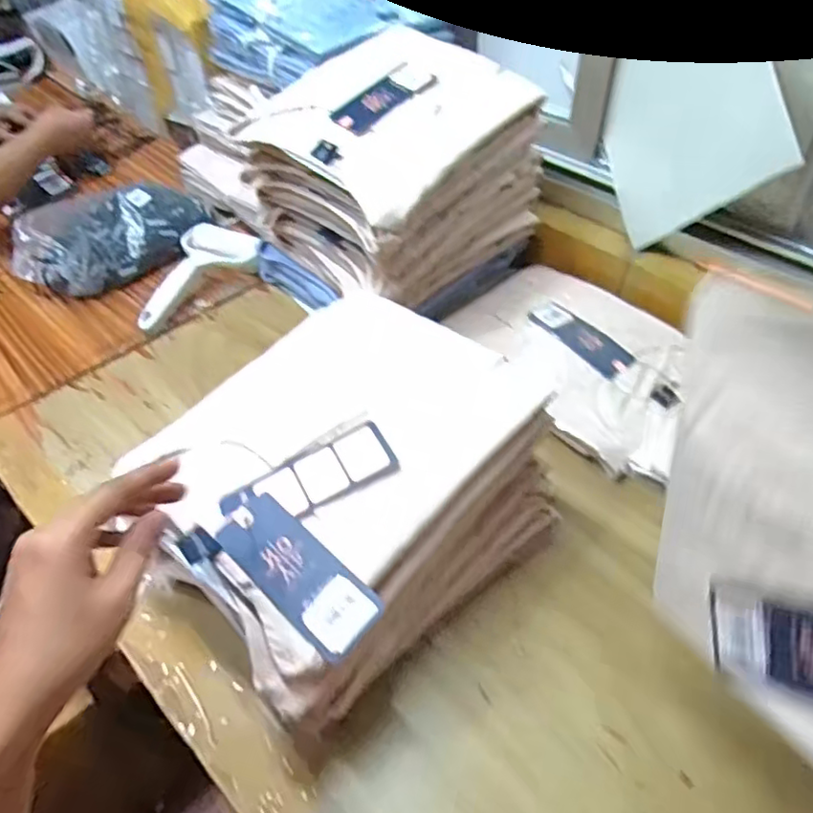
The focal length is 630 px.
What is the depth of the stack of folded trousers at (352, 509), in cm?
49.2
